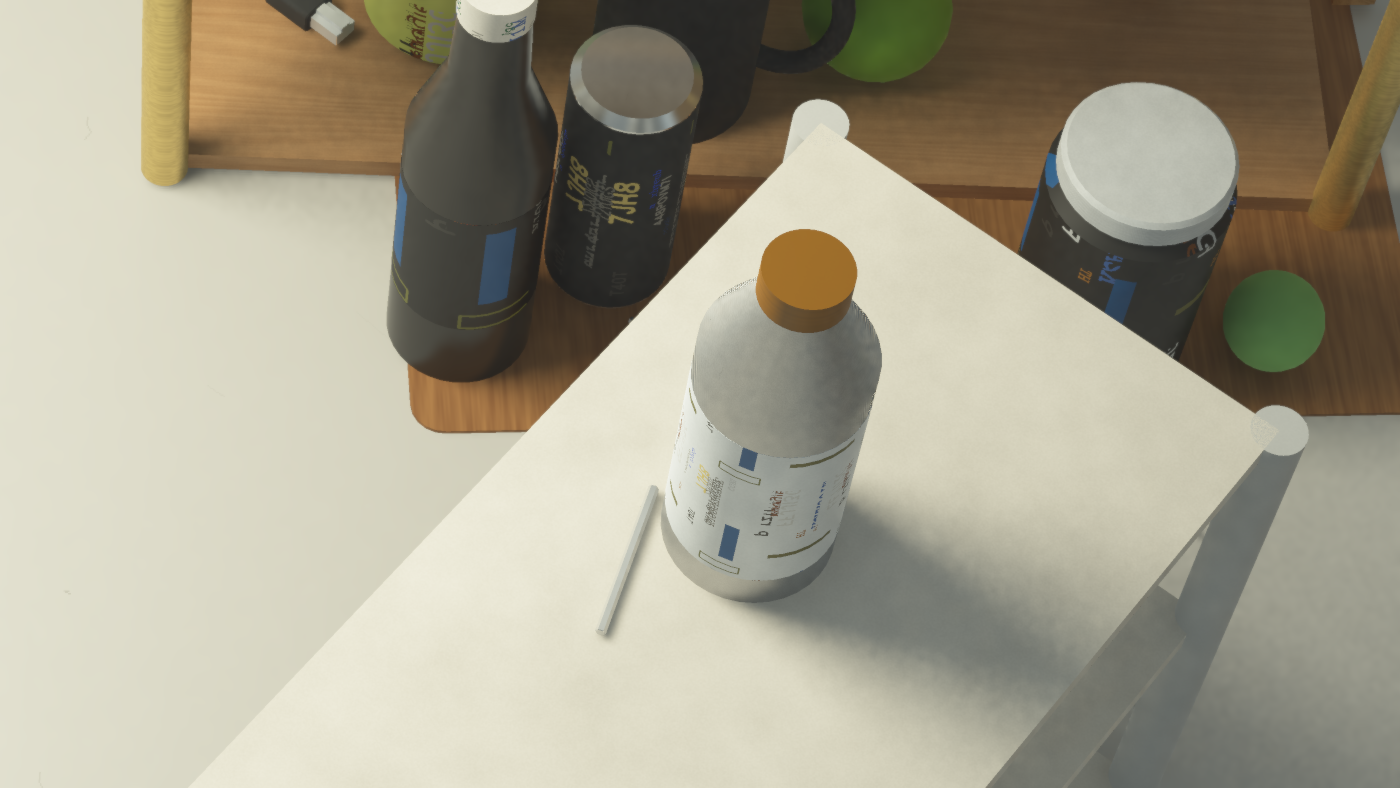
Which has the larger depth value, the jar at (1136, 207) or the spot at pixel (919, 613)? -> As for the jar at (1136, 207) and the spot at pixel (919, 613), the farther away is the jar at (1136, 207).
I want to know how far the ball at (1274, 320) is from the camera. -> The ball at (1274, 320) has a depth from the camera of 1.85m.
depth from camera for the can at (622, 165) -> The picture puts the can at (622, 165) at a depth of 1.77m.
